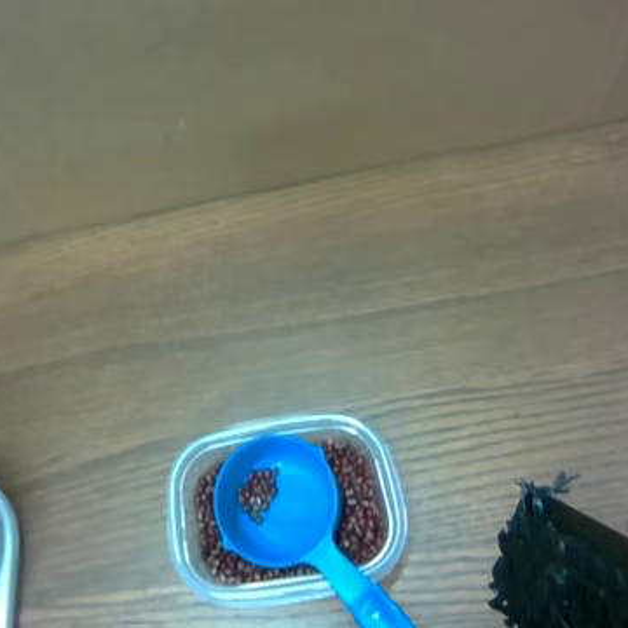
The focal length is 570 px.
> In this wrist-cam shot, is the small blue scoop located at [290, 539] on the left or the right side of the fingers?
Right, judging by the image.
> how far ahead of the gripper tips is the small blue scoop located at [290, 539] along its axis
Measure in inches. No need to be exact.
About 9 in, forward only.
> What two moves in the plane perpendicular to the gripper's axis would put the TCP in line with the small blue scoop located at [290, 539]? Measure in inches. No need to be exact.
It's 1 in right and 10 in down in the gripper's frame.
